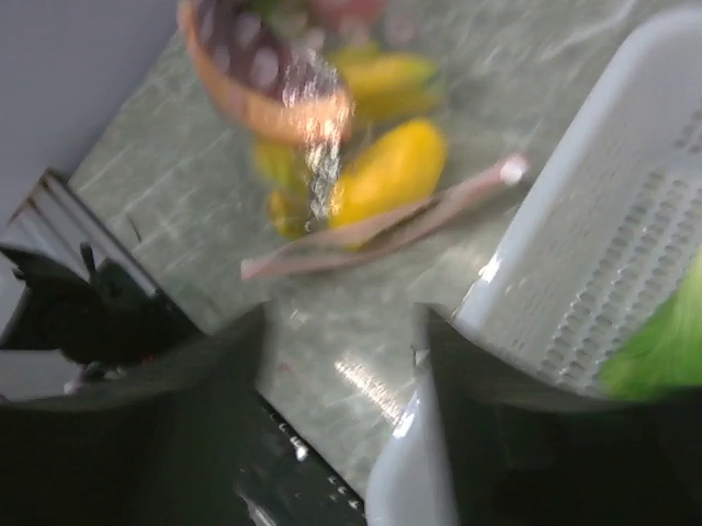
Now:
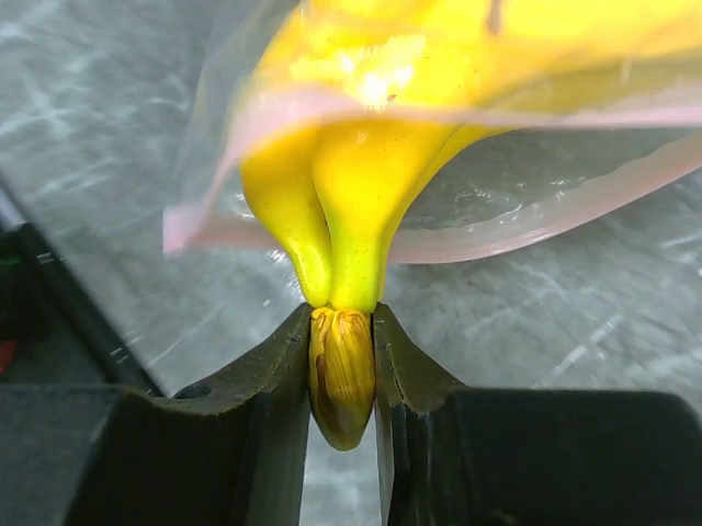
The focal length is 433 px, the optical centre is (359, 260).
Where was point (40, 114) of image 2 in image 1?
[163, 229]
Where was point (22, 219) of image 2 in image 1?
[156, 287]
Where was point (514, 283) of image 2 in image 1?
[429, 254]
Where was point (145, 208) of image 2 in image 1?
[222, 265]
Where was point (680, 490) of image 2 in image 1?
on the gripper
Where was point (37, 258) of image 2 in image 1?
[165, 307]
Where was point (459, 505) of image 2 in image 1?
on the gripper
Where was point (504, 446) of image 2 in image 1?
on the gripper
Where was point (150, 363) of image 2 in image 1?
hidden
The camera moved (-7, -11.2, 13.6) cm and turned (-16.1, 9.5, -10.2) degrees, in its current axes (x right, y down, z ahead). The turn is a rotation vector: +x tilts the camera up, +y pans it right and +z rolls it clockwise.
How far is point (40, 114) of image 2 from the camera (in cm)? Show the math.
Same point in image 1: (163, 229)
Lens distortion: small
Without the rotation = (163, 229) rotated by (16.1, -9.5, 10.2) degrees = (70, 42)
Disparity in y = 42 - 114 = -72 px
Pixels from centre = 42 - 260 = -218 px
Depth = (focal length * move down - pixels from centre * move ahead) / disparity = (433 * (-11.2) - (-218) * 13.6) / (-72) = (-4849.6 - (-2964.8)) / (-72) = -1884.8 / (-72) = 26.2 cm
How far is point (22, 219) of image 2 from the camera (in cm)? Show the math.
Same point in image 1: (156, 287)
Lens distortion: small
Without the rotation = (156, 287) rotated by (16.1, -9.5, 10.2) degrees = (60, 111)
Disparity in y = 111 - 219 = -108 px
Pixels from centre = 111 - 260 = -149 px
Depth = (focal length * move down - pixels from centre * move ahead) / disparity = (433 * (-11.2) - (-149) * 13.6) / (-108) = (-4849.6 - (-2026.4)) / (-108) = -2823.2 / (-108) = 26.1 cm
